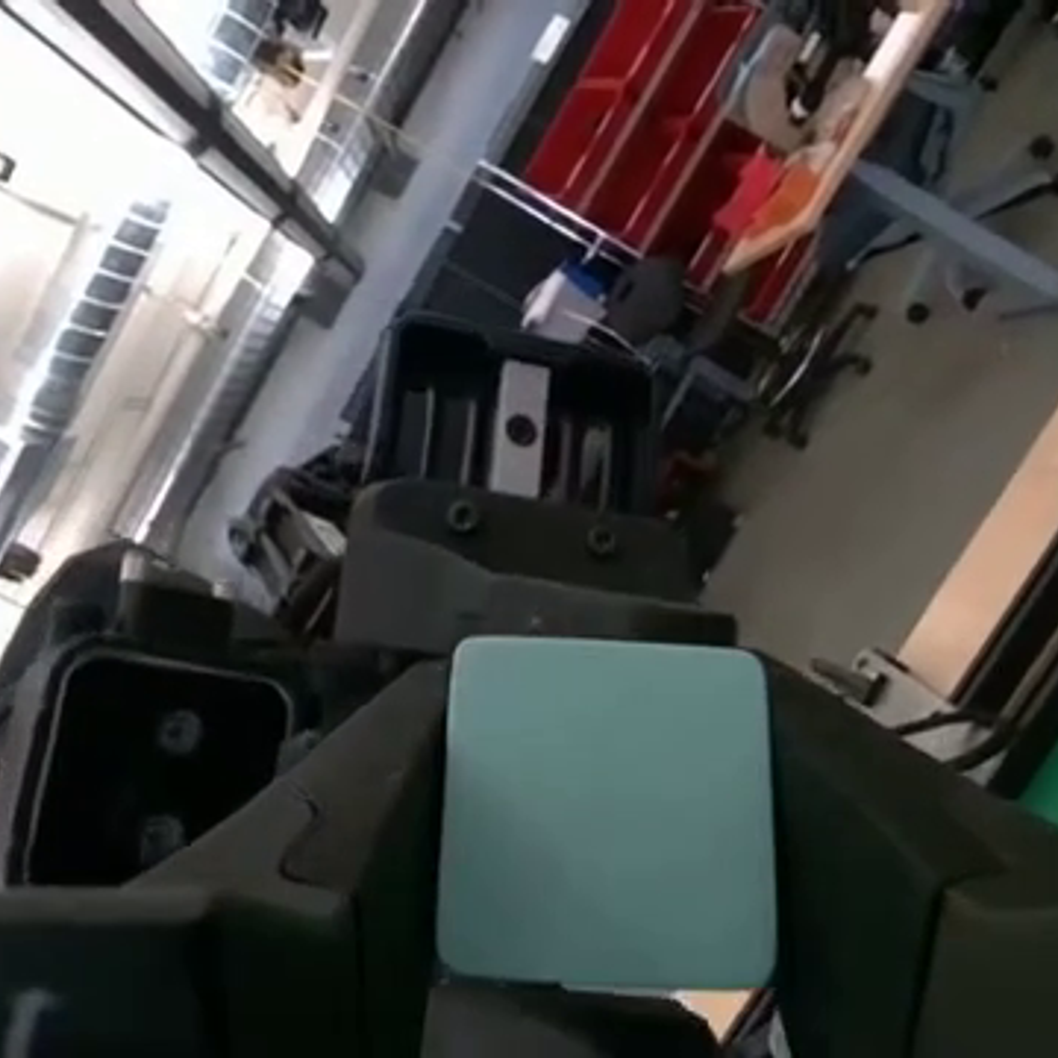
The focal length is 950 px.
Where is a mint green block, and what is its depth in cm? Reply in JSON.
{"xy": [606, 806], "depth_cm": 8.2}
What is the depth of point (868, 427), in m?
3.064
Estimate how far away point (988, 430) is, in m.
2.351
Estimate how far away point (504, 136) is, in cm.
405.2
